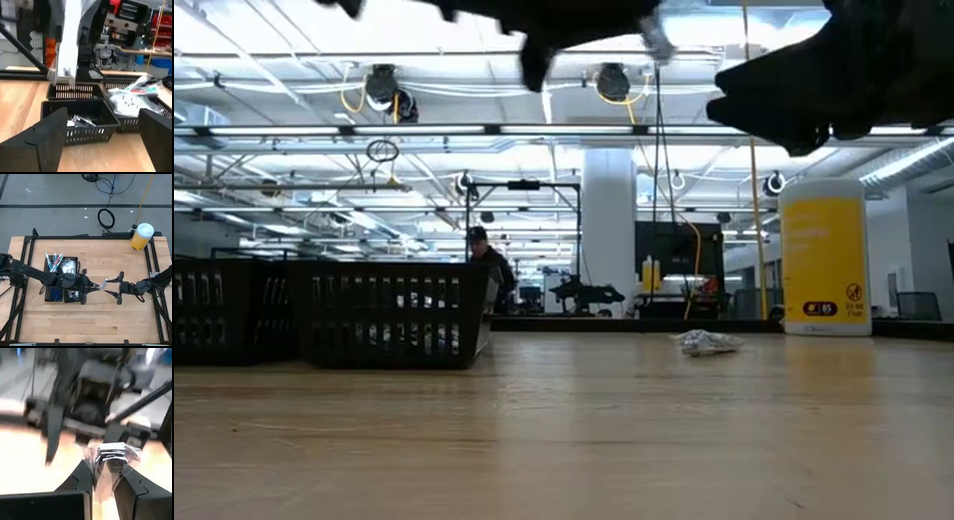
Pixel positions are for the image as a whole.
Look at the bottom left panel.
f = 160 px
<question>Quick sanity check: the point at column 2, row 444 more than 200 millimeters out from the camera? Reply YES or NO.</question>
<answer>YES</answer>
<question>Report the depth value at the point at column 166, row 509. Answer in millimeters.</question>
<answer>40</answer>
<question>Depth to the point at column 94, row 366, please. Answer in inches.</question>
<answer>7.8</answer>
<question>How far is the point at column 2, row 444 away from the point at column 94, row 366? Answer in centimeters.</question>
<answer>37.6</answer>
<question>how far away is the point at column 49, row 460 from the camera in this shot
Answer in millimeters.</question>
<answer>166</answer>
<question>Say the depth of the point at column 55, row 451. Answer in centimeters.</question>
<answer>17.5</answer>
